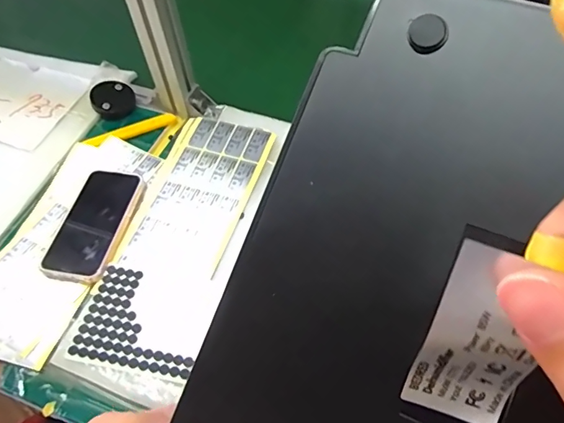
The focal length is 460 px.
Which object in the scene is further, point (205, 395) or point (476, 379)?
point (205, 395)

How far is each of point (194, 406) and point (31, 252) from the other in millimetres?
503

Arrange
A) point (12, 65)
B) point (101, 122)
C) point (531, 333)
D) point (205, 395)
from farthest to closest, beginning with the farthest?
point (12, 65) > point (101, 122) > point (205, 395) > point (531, 333)

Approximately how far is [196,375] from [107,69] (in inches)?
26.64

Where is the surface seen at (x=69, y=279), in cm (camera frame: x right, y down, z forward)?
(-23.5, 7.6, 53.0)

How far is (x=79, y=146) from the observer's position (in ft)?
2.124

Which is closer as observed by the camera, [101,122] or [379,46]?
[379,46]

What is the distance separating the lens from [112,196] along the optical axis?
0.579 m

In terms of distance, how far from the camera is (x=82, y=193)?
59.1 cm

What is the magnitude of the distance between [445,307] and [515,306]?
1.7 centimetres

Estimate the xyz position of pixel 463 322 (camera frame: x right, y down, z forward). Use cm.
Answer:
(4.0, 2.5, 9.9)

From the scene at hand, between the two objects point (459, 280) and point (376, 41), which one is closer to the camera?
point (459, 280)

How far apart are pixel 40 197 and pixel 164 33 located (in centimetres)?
26.1

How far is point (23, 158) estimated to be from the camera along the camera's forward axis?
0.636 metres

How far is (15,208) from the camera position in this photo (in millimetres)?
594

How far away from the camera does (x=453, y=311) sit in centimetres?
9.9

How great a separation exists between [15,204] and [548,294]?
2.102 feet

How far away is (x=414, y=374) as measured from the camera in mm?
116

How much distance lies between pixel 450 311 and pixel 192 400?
0.081 metres

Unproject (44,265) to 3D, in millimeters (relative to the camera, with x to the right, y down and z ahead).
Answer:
(-267, 61, 539)

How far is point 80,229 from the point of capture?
1.842 feet

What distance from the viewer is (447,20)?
0.135 meters

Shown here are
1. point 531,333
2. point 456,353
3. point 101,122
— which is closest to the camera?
point 531,333
